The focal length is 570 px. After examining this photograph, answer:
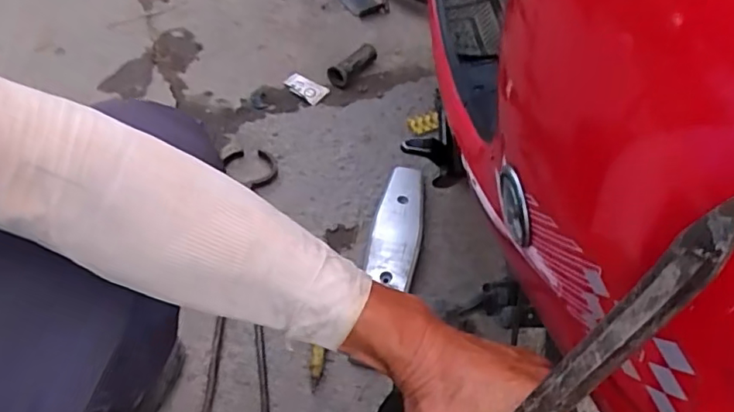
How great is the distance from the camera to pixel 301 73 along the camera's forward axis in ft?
3.674

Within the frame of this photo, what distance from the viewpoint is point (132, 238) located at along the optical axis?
330 mm

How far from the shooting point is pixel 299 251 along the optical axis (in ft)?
1.127

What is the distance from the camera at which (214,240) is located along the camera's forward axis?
1.094 ft

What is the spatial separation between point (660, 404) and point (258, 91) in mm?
961

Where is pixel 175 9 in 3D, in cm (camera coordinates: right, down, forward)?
(-39.3, -40.5, 121.7)

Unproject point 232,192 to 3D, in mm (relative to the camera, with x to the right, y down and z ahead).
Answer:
(-81, -8, 351)

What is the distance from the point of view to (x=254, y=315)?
1.163ft

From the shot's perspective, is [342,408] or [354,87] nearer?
[342,408]

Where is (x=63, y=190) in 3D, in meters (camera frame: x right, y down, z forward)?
(-0.162, -0.008, 0.316)

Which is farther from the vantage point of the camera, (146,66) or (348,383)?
(146,66)

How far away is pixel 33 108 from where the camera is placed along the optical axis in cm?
30.9

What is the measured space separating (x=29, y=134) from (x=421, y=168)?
74.0cm

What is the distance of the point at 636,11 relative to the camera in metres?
0.384

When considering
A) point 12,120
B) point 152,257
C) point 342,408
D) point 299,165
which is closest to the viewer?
point 12,120

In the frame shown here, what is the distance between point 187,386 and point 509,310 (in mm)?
435

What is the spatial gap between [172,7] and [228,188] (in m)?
0.999

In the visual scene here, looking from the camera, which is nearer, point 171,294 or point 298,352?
point 171,294

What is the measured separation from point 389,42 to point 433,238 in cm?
49.7

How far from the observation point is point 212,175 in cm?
35.2

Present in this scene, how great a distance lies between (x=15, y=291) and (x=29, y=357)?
0.157 feet

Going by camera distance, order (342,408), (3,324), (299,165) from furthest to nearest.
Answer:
(299,165) → (342,408) → (3,324)

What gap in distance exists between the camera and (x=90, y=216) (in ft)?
1.061
